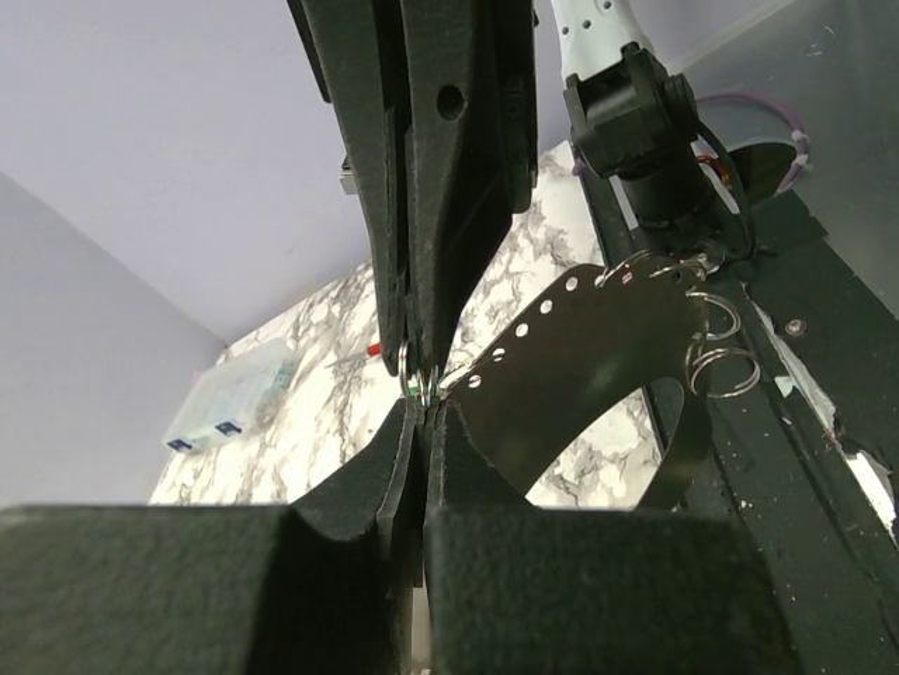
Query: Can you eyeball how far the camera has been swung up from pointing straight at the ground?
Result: 57 deg
